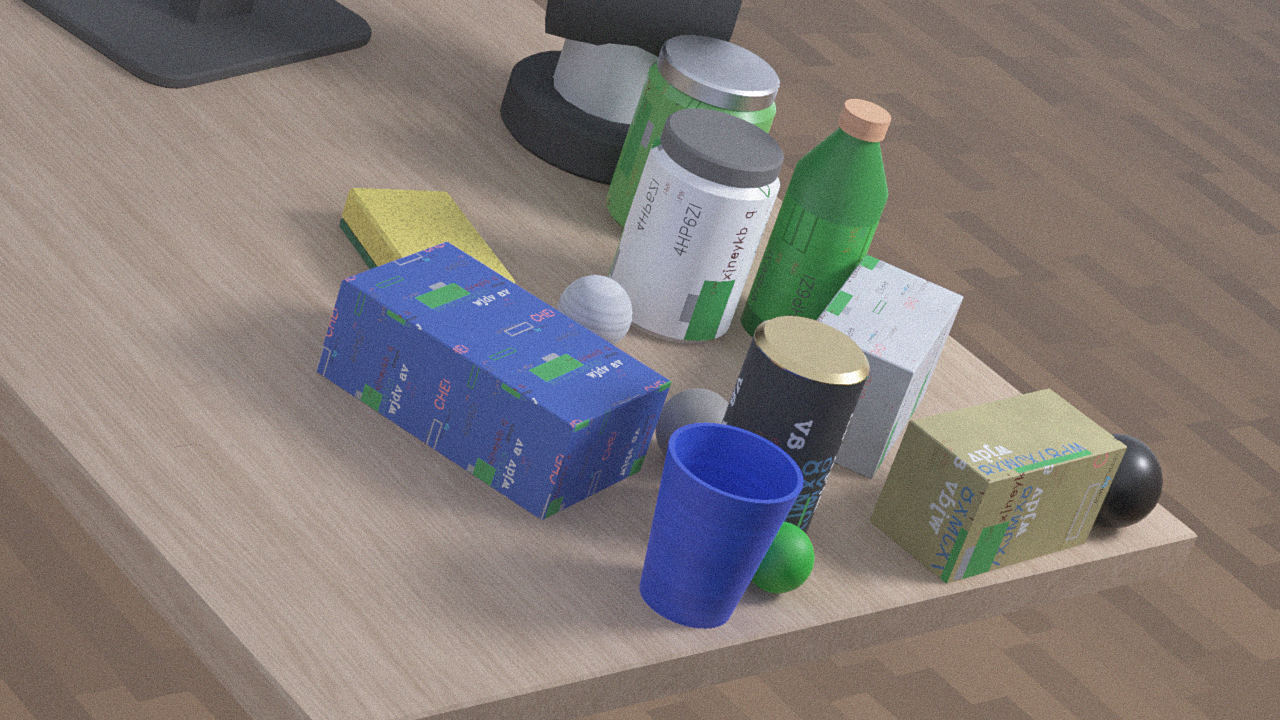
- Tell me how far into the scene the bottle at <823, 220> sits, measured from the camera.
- Somewhere near 194 centimeters.
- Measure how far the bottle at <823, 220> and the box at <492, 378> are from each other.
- About 31 centimeters, straight-line.
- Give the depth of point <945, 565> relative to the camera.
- It's roughly 180 centimeters from the lens.
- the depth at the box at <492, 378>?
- It's roughly 172 centimeters from the lens.
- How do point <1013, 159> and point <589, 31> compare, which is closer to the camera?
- Point <589, 31> is closer to the camera.
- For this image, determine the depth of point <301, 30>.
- Estimated at 216 centimeters.
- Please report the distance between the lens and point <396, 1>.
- Estimated at 228 centimeters.
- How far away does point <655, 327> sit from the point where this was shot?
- It's roughly 194 centimeters from the lens.
